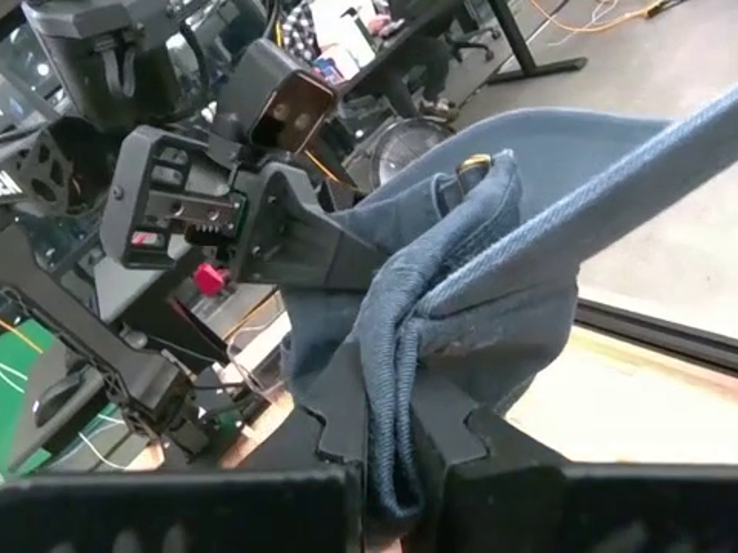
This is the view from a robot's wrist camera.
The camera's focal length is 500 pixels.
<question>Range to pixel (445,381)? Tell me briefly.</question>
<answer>The distance between the lens and pixel (445,381) is 86 millimeters.</answer>
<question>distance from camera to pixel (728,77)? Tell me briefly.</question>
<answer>Pixel (728,77) sits 2152 millimeters from the camera.</answer>
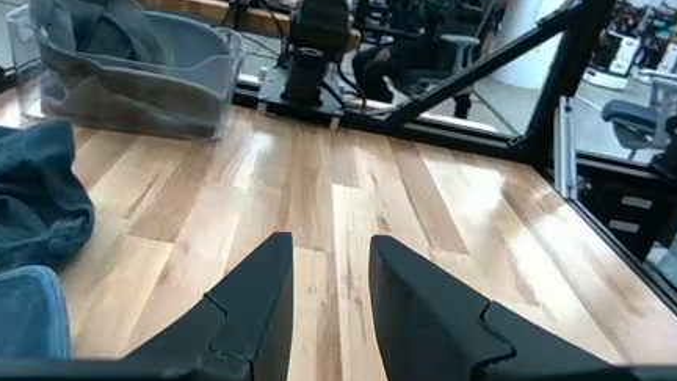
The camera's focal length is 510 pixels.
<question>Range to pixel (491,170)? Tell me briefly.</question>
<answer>The distance between the lens and pixel (491,170) is 732 millimeters.</answer>
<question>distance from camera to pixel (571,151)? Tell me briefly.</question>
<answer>Pixel (571,151) sits 714 millimeters from the camera.</answer>
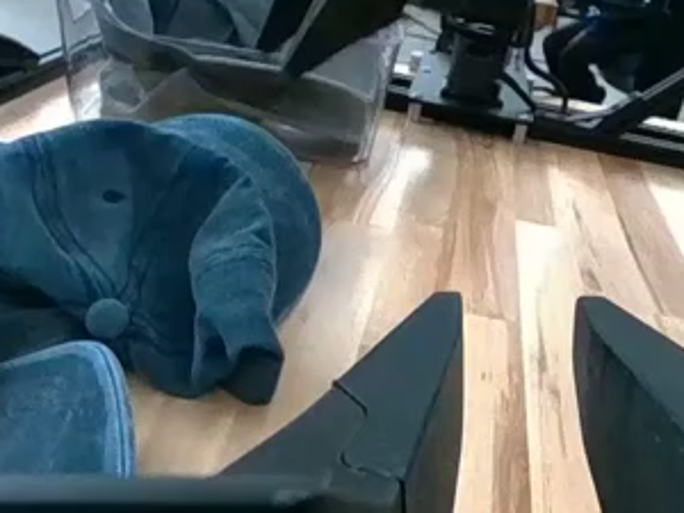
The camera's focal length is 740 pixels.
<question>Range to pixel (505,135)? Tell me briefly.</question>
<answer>The distance between the lens and pixel (505,135) is 727 millimeters.</answer>
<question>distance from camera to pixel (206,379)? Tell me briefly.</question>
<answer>Pixel (206,379) sits 348 millimeters from the camera.</answer>
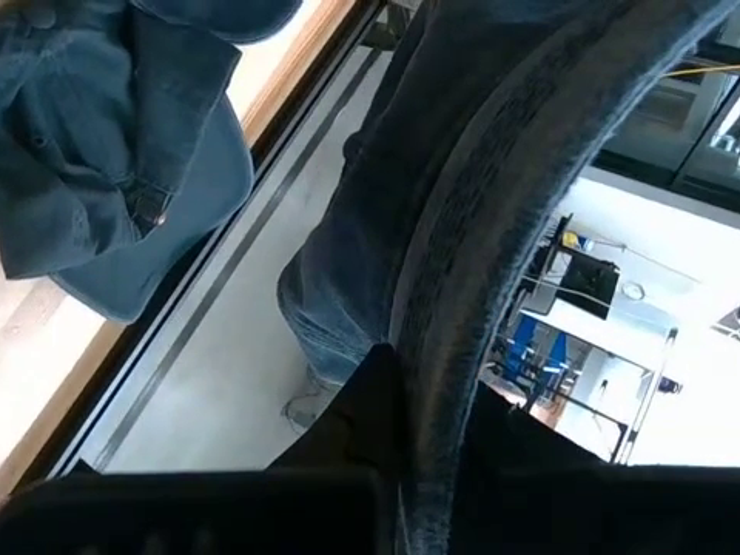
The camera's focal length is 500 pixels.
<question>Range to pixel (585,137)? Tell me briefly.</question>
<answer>The distance between the lens and pixel (585,137) is 68 millimeters.</answer>
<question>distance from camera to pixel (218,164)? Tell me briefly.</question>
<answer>Pixel (218,164) sits 378 millimeters from the camera.</answer>
